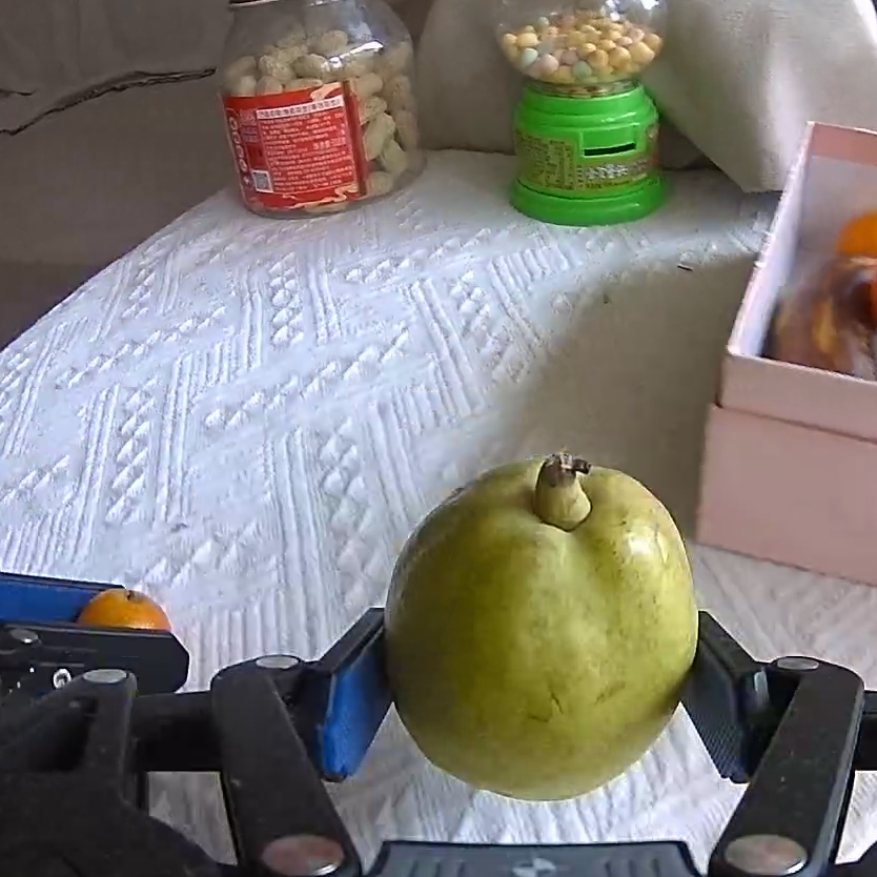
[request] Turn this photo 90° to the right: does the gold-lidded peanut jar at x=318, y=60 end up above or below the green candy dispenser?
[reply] above
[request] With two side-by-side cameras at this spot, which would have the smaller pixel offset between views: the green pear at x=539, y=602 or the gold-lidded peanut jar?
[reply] the gold-lidded peanut jar
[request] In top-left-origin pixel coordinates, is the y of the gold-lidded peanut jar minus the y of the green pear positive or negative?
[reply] negative
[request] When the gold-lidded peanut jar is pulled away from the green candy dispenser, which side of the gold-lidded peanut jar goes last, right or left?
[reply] right
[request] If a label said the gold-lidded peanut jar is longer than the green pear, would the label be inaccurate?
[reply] no
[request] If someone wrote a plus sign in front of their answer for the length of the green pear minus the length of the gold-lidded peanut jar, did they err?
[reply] yes
